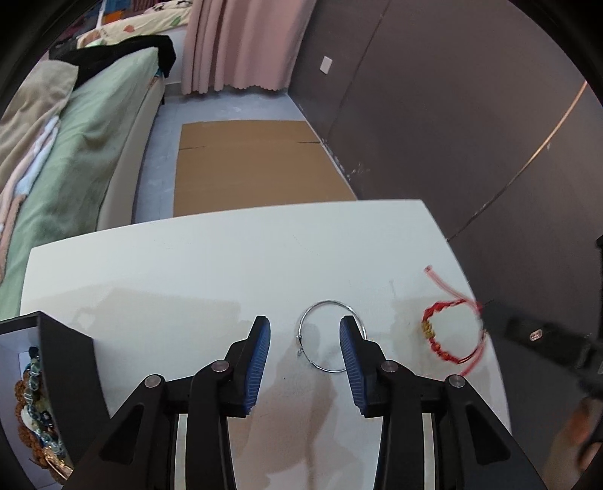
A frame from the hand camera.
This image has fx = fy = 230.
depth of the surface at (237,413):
2.4 in.
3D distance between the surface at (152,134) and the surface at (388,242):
46.5 in.
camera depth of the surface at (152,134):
32.5 in.
